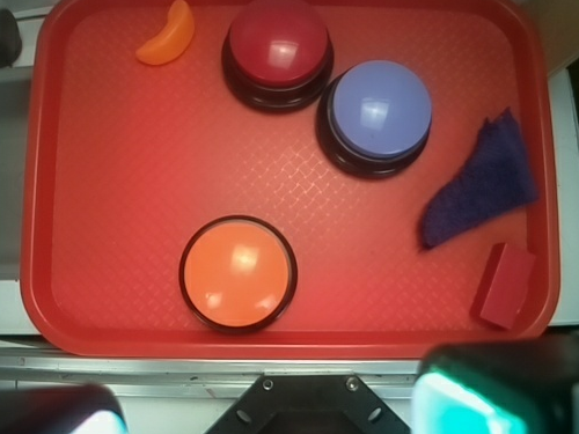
Q: Determine the physical width of the orange button at [236, 272]. Measure in inches.
A: 3.1
Q: Tell me the distance from the viewpoint to the red tray. Measure in inches.
A: 11.6
Q: Estimate, in the real 3D scene, the distance from the blue-purple dome button at [378, 111] to the red dome button at [278, 43]. Measure in inches.
A: 3.4
